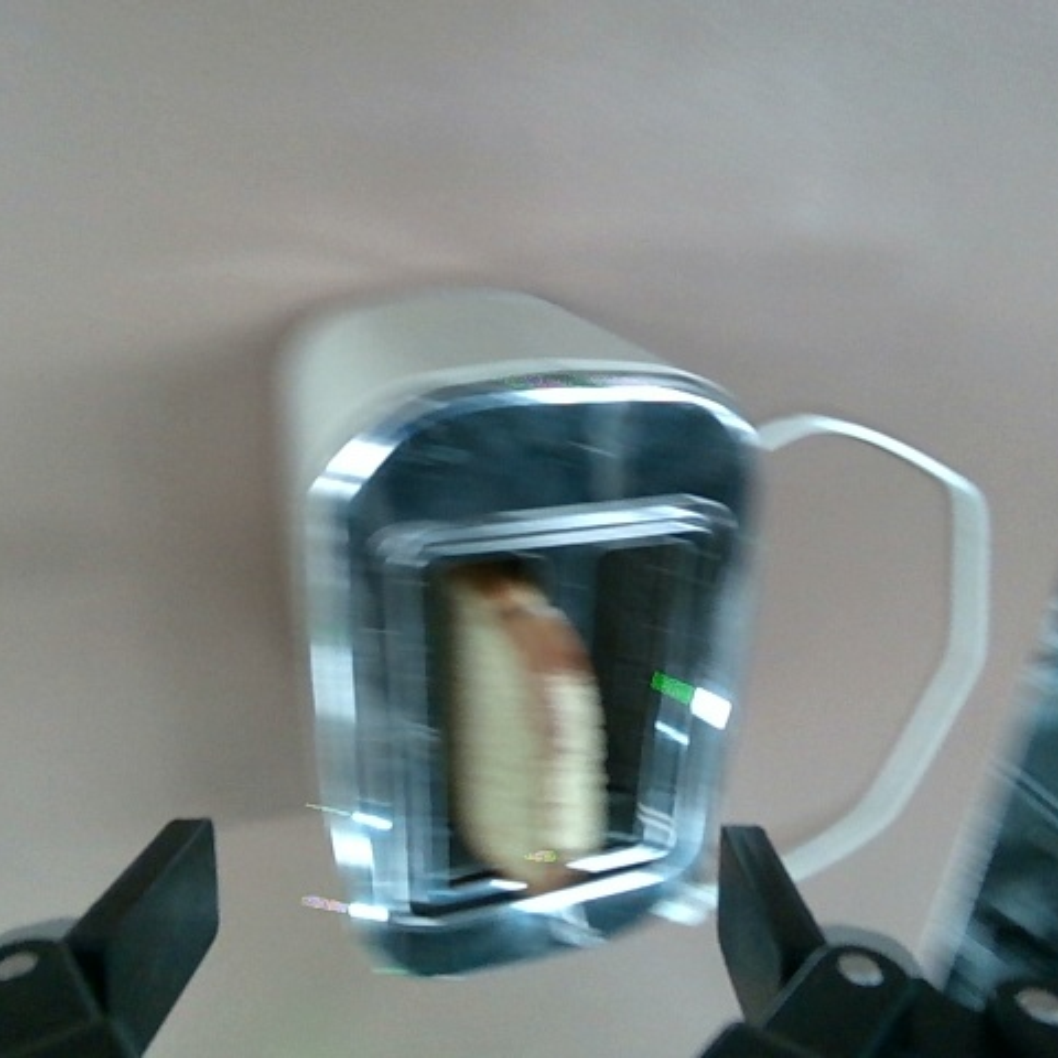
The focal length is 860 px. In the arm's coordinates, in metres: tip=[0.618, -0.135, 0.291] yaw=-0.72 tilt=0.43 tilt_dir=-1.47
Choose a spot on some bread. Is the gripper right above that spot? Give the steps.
Bread: pixel (521, 719)
Spot straight below the gripper: (375, 593)
Error right in the picture: about 0.038 m
Error up in the picture: about -0.040 m
Picture right, in the arm's axes = (cos(yaw), sin(yaw)) = (cos(-0.72), sin(-0.72)) = (0.752, -0.659)
Picture up, in the arm's axes = (-sin(yaw), cos(yaw)) = (0.659, 0.752)
Move = error right * picture right + error up * picture up = 0.038 * (0.752, -0.659) + (-0.040) * (0.659, 0.752) = (0.002, -0.055) m
Goal = tip + move = (0.618, -0.135) + (0.002, -0.055) = (0.620, -0.190) m
Length of the move = sqrt(0.002^2 + (-0.055)^2) = 0.055 m
Lined up (within 0.02 m)? 0.055 >= 0.02, so no
